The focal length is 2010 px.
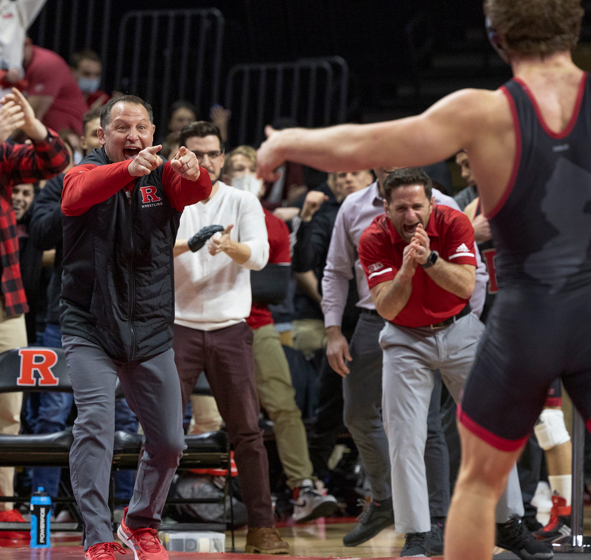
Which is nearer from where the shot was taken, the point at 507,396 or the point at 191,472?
the point at 507,396

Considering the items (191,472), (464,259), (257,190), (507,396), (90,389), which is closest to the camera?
(507,396)

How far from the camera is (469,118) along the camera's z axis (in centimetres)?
481

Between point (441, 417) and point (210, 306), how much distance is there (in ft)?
4.78

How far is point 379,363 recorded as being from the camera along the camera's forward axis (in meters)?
10.1

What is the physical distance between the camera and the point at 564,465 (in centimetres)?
1016

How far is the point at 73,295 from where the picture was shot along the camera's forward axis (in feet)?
25.4

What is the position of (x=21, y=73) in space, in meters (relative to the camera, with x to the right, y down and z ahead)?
(-2.10, -1.59, 15.42)

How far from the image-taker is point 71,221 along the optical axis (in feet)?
25.5

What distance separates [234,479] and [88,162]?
14.5ft

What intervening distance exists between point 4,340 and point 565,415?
3690 millimetres

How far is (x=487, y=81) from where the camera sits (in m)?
21.2

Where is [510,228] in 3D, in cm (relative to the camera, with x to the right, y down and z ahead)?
(52, -13, 489)

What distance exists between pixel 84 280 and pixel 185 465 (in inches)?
100

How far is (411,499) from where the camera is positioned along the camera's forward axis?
8632 mm

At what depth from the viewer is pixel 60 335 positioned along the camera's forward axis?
1172 cm

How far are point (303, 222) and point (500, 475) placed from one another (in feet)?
26.5

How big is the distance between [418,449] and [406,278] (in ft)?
2.51

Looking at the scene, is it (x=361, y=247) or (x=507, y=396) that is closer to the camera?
(x=507, y=396)

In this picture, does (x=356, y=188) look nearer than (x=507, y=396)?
No

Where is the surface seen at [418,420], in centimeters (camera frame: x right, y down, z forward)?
(54, 61, 878)

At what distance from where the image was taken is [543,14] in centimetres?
490

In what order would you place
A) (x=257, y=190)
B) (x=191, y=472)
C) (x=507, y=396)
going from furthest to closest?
(x=257, y=190) → (x=191, y=472) → (x=507, y=396)
